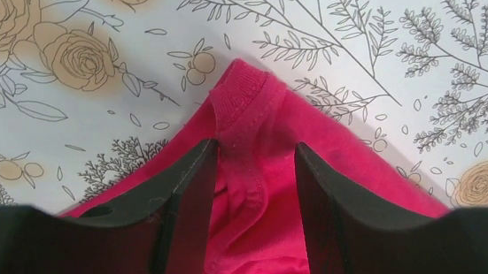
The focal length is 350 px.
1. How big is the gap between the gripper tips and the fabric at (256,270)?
86 millimeters
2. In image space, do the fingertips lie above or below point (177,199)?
above
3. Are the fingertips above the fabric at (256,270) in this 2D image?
yes
